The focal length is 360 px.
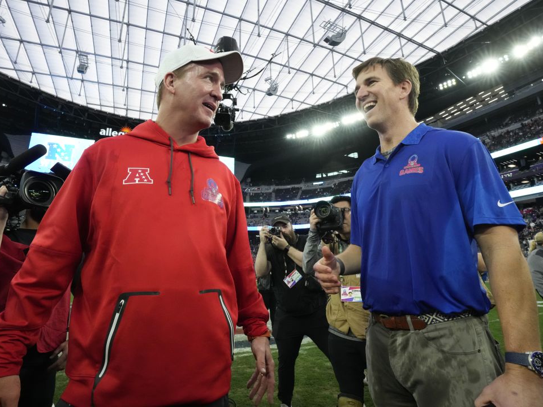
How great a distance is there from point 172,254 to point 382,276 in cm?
95

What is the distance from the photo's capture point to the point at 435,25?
1617cm

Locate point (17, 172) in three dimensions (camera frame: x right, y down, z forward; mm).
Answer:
(-1438, -178, 2113)

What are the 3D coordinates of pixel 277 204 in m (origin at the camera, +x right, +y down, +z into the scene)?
(0.66, 0.09, 39.12)

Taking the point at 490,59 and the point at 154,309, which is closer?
the point at 154,309

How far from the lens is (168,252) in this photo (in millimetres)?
1482

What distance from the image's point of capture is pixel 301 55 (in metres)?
18.6

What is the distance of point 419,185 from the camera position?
163cm

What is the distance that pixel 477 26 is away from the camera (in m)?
16.4

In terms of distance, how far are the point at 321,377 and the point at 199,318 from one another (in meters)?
4.12

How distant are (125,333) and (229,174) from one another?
3.21 ft

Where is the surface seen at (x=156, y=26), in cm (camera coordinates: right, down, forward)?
(-520, -802, 1664)

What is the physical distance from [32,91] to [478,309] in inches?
1032

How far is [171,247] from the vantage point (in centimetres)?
149

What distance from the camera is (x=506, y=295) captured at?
4.18 ft

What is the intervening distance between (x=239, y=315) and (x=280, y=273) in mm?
2443

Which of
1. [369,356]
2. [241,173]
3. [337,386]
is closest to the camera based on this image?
[369,356]

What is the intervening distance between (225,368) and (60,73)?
23329 millimetres

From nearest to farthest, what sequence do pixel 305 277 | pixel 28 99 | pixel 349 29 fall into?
pixel 305 277, pixel 349 29, pixel 28 99

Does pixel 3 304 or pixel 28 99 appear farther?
pixel 28 99

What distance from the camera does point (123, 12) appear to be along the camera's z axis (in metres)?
15.0

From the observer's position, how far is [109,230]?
4.92 ft
